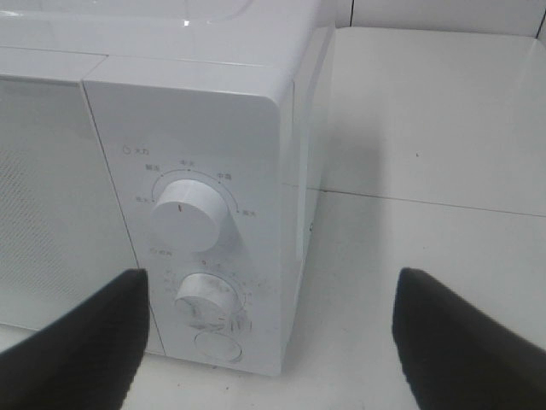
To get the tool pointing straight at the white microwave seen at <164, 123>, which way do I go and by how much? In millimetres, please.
Move the gripper 49 mm left and 29 mm up.
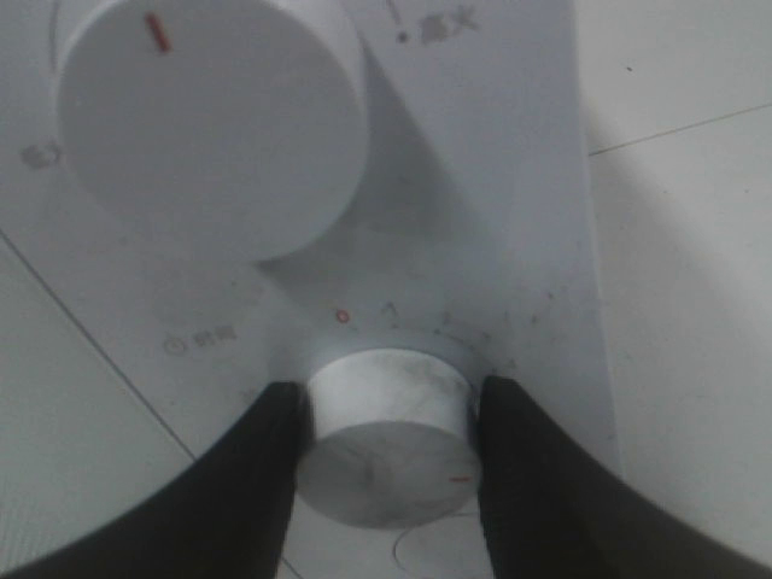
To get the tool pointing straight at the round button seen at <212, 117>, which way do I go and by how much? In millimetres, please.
Move the gripper 21 mm left and 63 mm up.
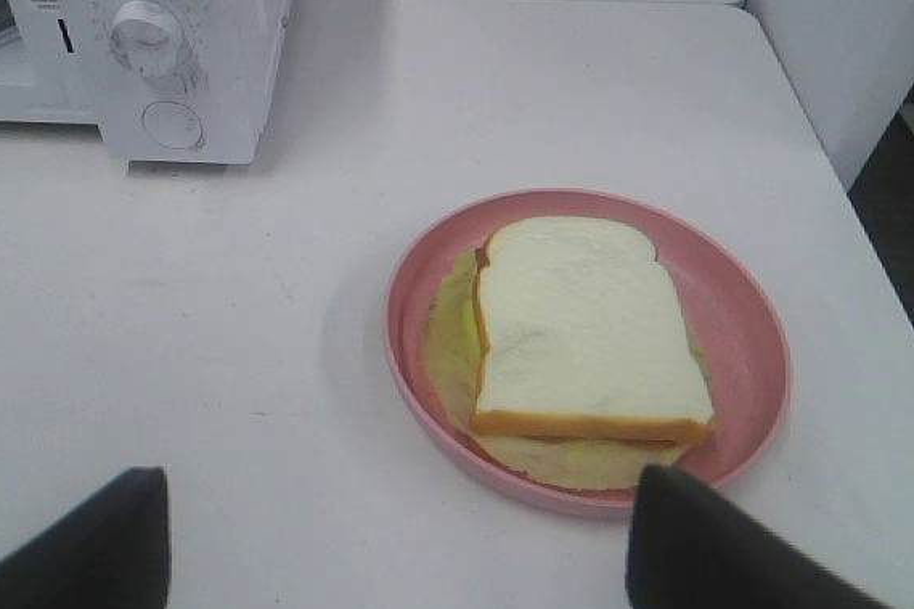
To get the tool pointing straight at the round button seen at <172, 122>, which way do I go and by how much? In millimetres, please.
Move the gripper 132 mm left and 7 mm up.
